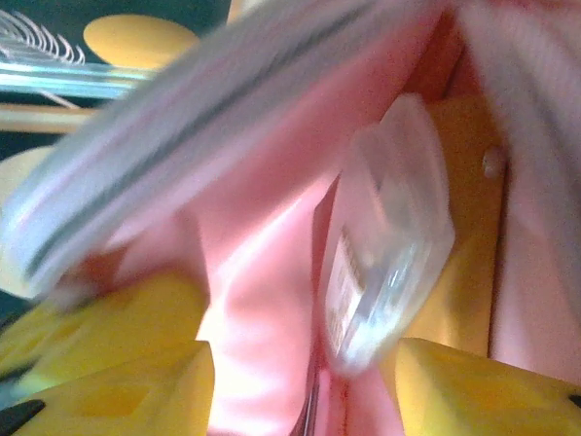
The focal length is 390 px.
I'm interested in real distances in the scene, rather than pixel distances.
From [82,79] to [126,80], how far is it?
0.230ft

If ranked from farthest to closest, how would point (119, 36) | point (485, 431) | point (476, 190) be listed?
point (119, 36) > point (476, 190) > point (485, 431)

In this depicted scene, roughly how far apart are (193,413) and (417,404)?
0.149ft

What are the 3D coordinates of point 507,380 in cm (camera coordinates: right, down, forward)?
(3.9, 2.9, 6.8)

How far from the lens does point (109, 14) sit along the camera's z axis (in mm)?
528

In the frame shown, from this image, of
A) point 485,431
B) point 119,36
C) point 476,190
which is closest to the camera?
point 485,431

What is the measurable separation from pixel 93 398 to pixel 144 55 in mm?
675

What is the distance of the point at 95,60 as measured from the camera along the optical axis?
2.101 ft

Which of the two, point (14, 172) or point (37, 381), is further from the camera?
point (14, 172)

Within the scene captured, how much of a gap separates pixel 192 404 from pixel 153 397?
0.049 ft

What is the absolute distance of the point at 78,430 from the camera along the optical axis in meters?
0.058

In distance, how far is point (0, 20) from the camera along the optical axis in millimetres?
530

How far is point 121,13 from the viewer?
52.7 centimetres

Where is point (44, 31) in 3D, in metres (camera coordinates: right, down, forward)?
(-0.360, -0.272, 0.559)

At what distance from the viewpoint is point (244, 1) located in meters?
0.515

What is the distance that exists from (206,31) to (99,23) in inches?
5.91

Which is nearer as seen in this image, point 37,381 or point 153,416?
point 153,416

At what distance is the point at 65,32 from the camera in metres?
0.564

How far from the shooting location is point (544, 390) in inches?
2.51

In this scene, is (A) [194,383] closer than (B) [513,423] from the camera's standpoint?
No

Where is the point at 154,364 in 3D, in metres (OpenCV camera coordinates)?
(-0.028, 0.030, 0.078)

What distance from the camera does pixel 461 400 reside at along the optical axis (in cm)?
6.2
